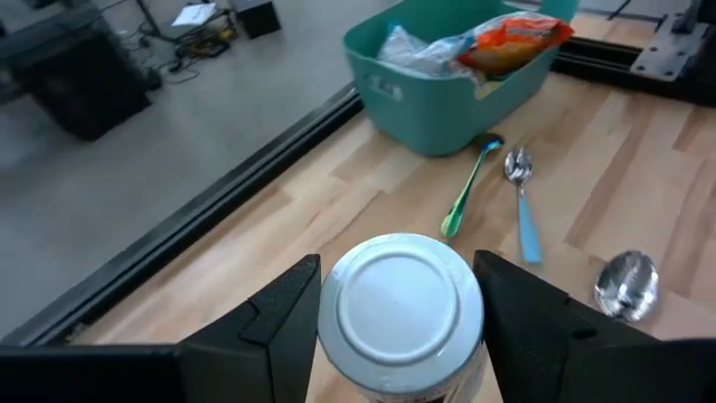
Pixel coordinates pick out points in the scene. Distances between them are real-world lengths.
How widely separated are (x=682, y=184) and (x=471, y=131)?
217 millimetres

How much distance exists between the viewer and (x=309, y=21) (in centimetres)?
295.7

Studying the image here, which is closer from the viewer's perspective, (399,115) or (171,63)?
(399,115)

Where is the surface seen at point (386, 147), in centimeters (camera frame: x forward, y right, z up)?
(47.1, 3.3, 7.4)

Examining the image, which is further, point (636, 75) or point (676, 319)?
point (636, 75)

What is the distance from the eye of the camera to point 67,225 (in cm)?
179.7

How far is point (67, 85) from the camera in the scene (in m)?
2.075

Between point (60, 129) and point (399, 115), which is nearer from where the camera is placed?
point (399, 115)

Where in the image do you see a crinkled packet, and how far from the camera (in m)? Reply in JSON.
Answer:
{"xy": [509, 39], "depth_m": 0.399}

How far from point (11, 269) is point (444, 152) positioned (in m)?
2.135

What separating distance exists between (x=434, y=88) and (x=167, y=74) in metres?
2.955

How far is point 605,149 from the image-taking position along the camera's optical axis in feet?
1.353

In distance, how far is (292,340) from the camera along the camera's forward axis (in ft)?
0.254

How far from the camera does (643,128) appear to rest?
1.396 feet

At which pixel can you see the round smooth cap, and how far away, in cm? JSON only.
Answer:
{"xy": [399, 305], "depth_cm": 9.1}

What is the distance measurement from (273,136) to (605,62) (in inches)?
68.30

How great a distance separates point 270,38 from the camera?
286.3 cm

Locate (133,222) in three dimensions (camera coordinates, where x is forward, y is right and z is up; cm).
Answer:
(174.1, -110.1, -8.5)

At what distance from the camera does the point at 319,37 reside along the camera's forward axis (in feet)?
8.948
